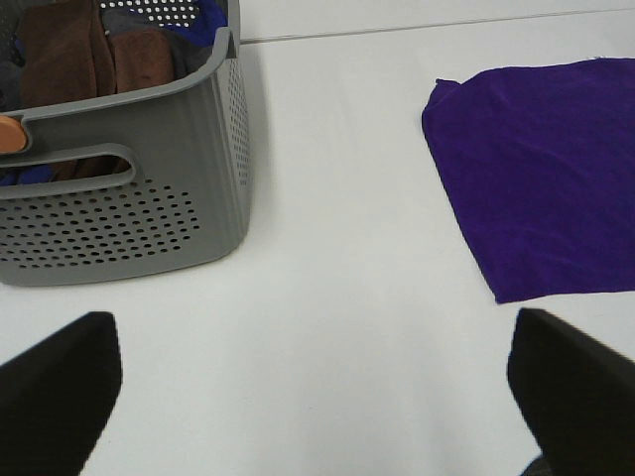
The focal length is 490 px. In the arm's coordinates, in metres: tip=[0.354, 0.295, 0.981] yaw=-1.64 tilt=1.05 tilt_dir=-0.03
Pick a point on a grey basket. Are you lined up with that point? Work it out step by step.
Grey basket: pixel (149, 197)
Where the gripper would land, going straight down: below the picture
Error right in the picture ≈ -0.126 m
Error up in the picture ≈ 0.186 m
Picture right, in the arm's axes = (cos(yaw), sin(yaw)) = (cos(-1.64), sin(-1.64)) = (-0.069, -0.998)
Picture up, in the arm's axes = (-sin(yaw), cos(yaw)) = (0.998, -0.069)
Move = error right * picture right + error up * picture up = -0.126 * (-0.069, -0.998) + 0.186 * (0.998, -0.069) = (0.194, 0.113) m
New position = tip + move = (0.354, 0.295) + (0.194, 0.113) = (0.548, 0.408) m
Length of the move = sqrt(0.194^2 + 0.113^2) = 0.225 m
Lined up (within 0.02 m)? 0.225 >= 0.02, so no
